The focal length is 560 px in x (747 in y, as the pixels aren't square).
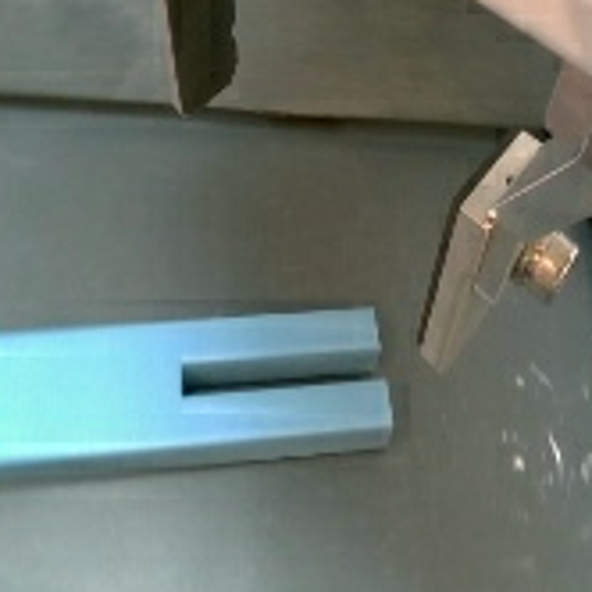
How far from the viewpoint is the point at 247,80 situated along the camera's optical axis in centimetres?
27.5

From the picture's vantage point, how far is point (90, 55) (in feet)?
0.890

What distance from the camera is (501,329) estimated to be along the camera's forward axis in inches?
9.40

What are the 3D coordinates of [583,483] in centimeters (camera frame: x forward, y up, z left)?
(21.0, -5.3, -10.8)

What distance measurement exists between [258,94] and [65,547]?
0.176 m

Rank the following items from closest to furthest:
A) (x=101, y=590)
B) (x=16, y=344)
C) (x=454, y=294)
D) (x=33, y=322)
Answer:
(x=454, y=294), (x=101, y=590), (x=16, y=344), (x=33, y=322)

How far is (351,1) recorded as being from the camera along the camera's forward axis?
0.884 feet

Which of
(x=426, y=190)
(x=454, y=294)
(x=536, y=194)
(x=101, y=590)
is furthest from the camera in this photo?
(x=426, y=190)

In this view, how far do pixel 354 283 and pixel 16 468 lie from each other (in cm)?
14.3

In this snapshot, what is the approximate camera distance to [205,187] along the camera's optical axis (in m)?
0.264

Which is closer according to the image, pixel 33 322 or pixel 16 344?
pixel 16 344

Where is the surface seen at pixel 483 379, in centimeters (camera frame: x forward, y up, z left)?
(22.8, -2.6, -7.6)

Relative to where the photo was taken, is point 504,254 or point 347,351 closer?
point 504,254

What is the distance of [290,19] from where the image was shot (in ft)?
0.887

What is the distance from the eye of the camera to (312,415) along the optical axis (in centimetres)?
19.8

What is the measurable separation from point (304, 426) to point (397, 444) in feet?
0.131

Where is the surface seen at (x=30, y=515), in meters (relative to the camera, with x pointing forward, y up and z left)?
(0.191, -0.057, 0.093)

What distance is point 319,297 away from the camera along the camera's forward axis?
0.240m

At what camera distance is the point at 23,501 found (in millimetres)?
193

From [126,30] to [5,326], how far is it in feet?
0.398

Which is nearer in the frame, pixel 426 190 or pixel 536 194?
pixel 536 194

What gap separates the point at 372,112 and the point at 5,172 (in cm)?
17.9

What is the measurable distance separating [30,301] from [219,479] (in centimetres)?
10.0
